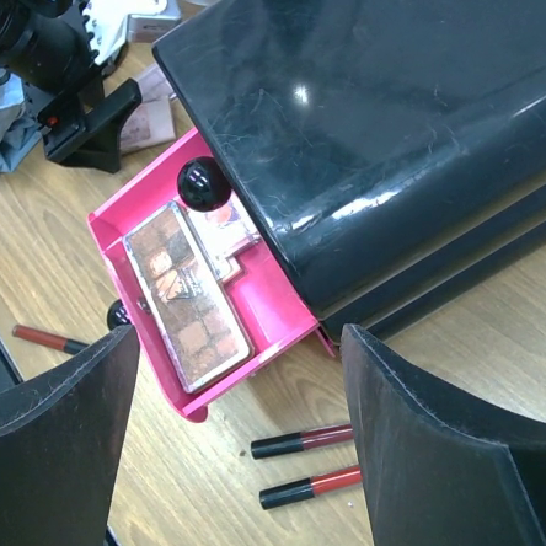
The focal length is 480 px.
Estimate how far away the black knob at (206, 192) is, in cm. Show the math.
Physical span ≈ 2.9 cm
Edges: (188, 162), (216, 209)
Span in pixels = √((216 − 188)² + (209 − 162)²) = 55 px
Distance from the camera = focal length × physical span ÷ span in pixels = 480 × 2.9 ÷ 55 = 25.3 cm
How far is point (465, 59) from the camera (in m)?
0.21
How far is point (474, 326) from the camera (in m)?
0.34
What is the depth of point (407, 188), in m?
0.20
